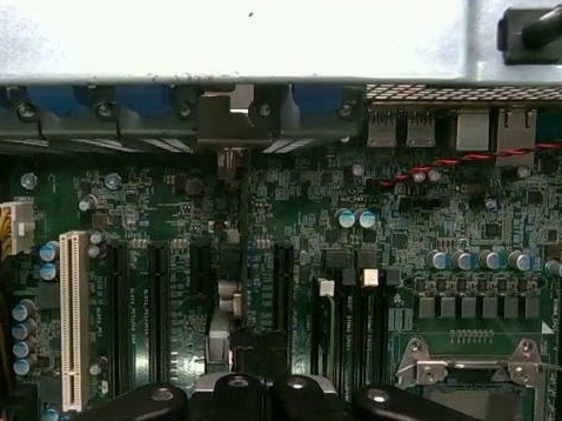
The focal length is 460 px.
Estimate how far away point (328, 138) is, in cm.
12.7
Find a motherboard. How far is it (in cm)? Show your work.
Location: (316, 264)
Edge pixels: (15, 291), (561, 294)
Apparent size = √((561 − 15)² + (294 − 291)²) = 546 px
Actual size ≈ 27.2 cm
Depth = focal length × actual size / apparent size = 460 × 27.2 / 546 = 22.9 cm
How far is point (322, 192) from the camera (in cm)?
22.6
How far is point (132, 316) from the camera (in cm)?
22.9
